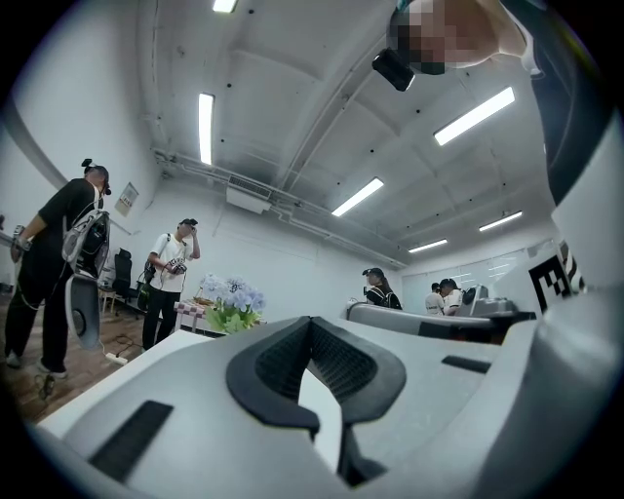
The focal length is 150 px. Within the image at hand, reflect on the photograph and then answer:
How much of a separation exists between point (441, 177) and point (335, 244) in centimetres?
319.1

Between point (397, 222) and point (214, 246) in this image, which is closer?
point (214, 246)

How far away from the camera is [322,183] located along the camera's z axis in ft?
10.580

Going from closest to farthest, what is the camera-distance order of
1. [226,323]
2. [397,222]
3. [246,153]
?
[226,323] < [246,153] < [397,222]

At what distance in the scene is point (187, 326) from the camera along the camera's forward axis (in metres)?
2.126

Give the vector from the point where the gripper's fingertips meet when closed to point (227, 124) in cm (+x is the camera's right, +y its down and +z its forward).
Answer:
(-138.7, -210.9, 172.0)

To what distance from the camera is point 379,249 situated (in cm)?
503.6

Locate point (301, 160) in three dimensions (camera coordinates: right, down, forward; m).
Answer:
(-0.172, -1.695, 2.616)

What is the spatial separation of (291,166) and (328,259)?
255.8cm

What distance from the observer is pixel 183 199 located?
2668 millimetres

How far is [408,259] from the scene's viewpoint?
5.219m

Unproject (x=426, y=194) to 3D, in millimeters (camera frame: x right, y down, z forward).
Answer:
(2867, -1315, 2982)

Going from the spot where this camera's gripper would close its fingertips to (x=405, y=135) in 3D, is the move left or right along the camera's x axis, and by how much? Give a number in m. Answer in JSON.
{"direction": "right", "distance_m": 1.580}

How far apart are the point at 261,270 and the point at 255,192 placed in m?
1.690

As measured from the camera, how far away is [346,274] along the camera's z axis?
13.863ft

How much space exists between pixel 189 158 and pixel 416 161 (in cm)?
427.2

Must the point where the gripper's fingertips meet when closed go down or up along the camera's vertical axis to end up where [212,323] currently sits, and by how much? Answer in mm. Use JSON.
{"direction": "down", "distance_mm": 126}

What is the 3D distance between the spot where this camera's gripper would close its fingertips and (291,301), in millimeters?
3481

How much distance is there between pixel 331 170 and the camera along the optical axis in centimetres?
283.9

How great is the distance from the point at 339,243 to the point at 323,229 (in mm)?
972

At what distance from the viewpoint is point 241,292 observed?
0.955 ft

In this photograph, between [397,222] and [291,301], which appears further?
[397,222]

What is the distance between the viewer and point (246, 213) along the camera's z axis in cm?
333.6

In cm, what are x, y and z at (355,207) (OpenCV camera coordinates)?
(122.7, -111.1, 387.5)

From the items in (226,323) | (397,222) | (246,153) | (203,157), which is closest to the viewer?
(226,323)

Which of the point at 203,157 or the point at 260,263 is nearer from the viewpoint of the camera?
the point at 203,157

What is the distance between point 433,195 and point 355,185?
206.6 cm
